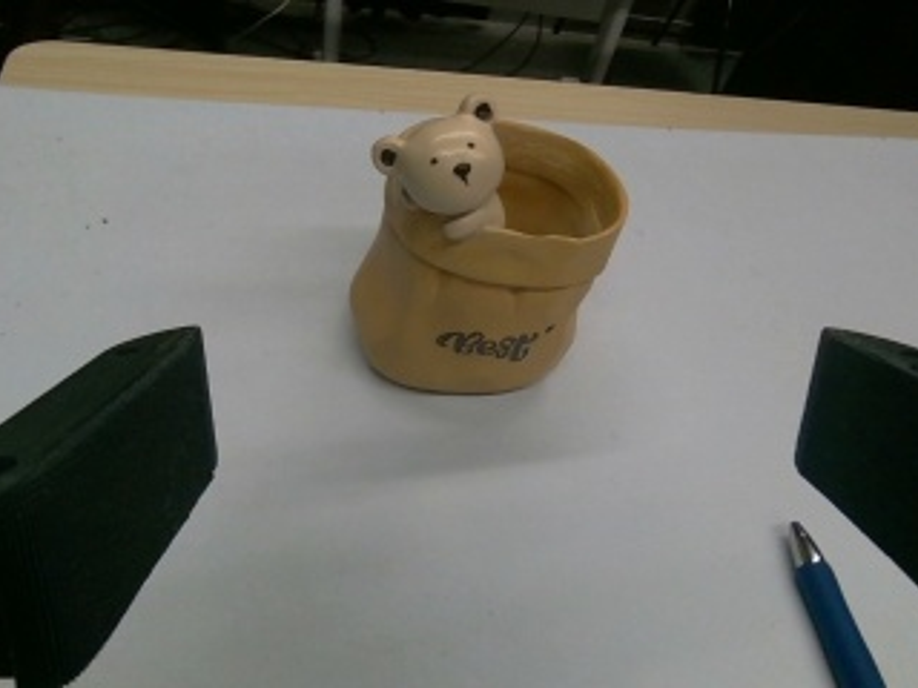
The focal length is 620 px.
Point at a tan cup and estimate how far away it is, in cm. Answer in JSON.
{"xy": [463, 305], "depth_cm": 19.6}
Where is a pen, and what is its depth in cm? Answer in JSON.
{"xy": [841, 643], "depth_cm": 19.2}
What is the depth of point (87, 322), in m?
0.22
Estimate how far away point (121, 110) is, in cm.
31.1
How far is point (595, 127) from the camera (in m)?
0.40
